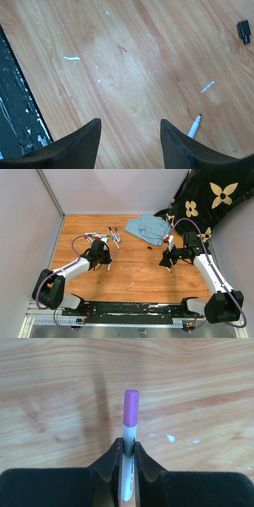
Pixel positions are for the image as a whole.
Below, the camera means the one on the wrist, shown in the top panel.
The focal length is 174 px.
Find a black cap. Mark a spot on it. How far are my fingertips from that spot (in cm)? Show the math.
Where the fingertips would meet: at (129, 123), depth ≈ 14.9 cm
Black cap: at (243, 31), depth ≈ 25.5 cm
Forward = object depth - fingertip depth = 25.5 - 14.9 = 10.6 cm
Right of the fingertips ≈ 16.4 cm
Down from the fingertips ≈ -12.4 cm
Distance = √(forward² + right² + down²) = √(10.6² + 16.4² + (-12.4)²) = 23.1 cm
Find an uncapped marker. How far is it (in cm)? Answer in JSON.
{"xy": [194, 125], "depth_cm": 27.2}
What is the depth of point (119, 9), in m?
0.309
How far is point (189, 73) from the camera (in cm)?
28.1
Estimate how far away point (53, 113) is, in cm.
33.4
